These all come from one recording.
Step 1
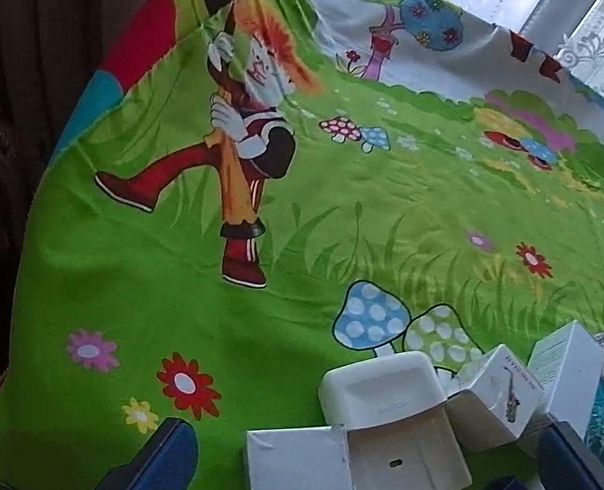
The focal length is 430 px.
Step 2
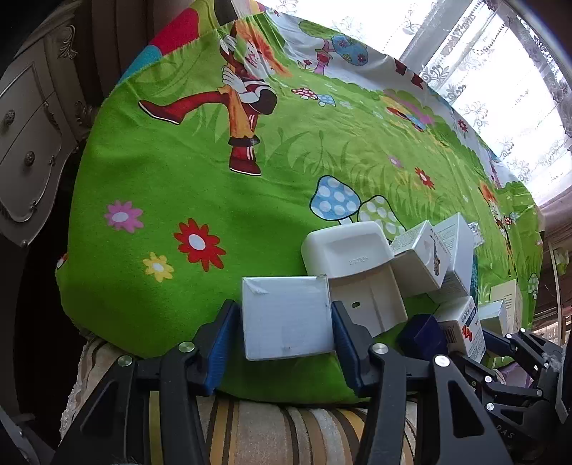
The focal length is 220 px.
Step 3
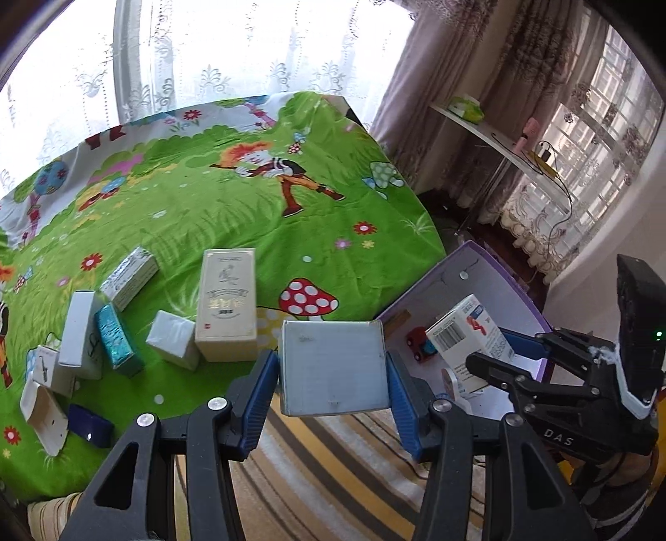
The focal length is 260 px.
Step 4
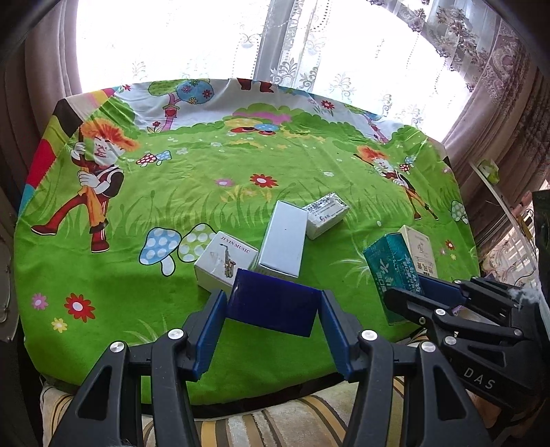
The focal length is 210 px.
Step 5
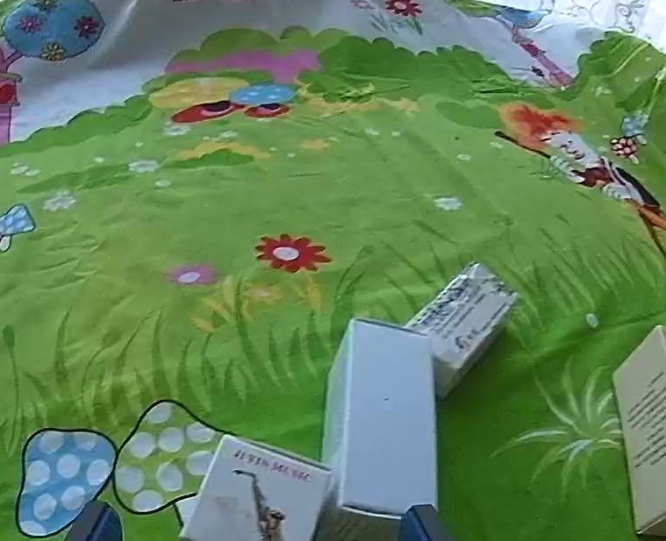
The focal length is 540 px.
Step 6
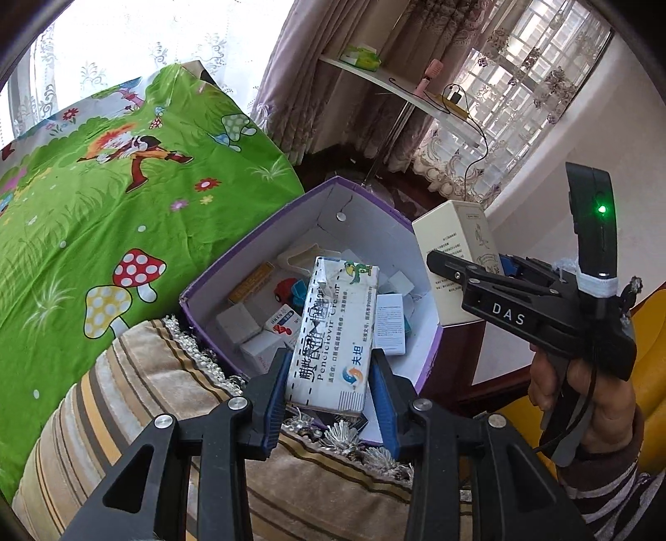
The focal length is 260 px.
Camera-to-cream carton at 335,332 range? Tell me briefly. Somewhere near 109 mm.
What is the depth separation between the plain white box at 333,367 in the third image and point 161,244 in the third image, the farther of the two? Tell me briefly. Estimated 178 mm.
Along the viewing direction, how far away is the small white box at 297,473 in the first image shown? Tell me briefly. 159 mm from the camera.
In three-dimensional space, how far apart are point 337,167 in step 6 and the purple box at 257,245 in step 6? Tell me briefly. Around 1408 mm, point to point.
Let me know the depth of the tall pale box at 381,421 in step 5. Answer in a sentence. The camera is 192 mm from the tall pale box at 381,421 in step 5.
